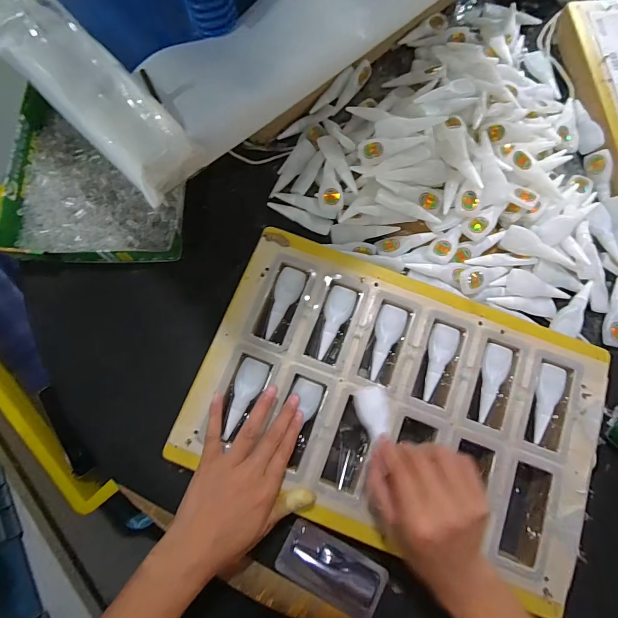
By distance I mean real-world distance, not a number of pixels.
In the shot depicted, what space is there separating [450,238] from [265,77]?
27.6 centimetres

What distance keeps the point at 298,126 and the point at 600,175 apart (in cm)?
41.3

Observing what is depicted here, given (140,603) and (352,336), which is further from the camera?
(352,336)

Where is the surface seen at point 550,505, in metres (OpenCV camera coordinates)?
(0.245, 0.199, 0.375)

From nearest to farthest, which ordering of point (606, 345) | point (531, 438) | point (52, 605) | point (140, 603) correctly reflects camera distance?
point (140, 603)
point (531, 438)
point (606, 345)
point (52, 605)

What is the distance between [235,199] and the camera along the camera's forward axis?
0.511 m

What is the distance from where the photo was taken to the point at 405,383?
399 mm

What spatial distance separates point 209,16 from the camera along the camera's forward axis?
343 millimetres

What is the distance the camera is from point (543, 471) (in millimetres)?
383

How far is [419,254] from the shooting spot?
0.459 meters

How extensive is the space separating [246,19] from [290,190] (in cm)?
18.6

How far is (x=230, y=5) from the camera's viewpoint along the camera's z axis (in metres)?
0.334

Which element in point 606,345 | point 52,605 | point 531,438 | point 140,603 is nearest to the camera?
point 140,603

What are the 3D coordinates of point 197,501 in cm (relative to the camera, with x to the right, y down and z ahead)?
(-9.8, 16.9, 32.8)

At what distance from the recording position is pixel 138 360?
0.501 meters

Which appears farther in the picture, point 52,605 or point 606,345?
point 52,605

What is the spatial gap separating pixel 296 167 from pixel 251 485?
379 millimetres

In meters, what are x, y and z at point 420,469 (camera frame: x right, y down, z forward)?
(0.090, 0.130, 0.301)

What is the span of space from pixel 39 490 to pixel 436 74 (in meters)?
0.900

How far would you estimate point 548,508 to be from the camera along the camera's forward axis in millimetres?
375

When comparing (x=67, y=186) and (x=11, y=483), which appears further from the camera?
(x=11, y=483)

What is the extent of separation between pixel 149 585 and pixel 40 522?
443 millimetres

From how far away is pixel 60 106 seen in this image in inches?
13.66
